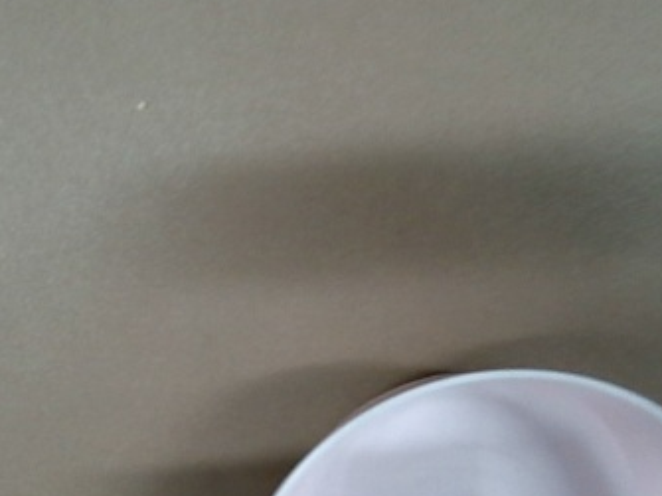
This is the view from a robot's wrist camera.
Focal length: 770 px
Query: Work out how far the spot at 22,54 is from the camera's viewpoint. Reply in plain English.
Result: The camera is separated from the spot at 22,54 by 0.193 m.
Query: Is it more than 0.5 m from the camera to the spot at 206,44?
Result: No.
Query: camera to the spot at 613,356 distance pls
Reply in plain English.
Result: The spot at 613,356 sits 0.205 m from the camera.
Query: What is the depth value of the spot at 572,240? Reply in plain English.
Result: The spot at 572,240 sits 0.203 m from the camera.
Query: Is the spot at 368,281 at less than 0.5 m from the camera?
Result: Yes.
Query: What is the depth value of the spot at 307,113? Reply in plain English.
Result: The spot at 307,113 lies at roughly 0.198 m from the camera.
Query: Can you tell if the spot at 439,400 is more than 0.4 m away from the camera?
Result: No.
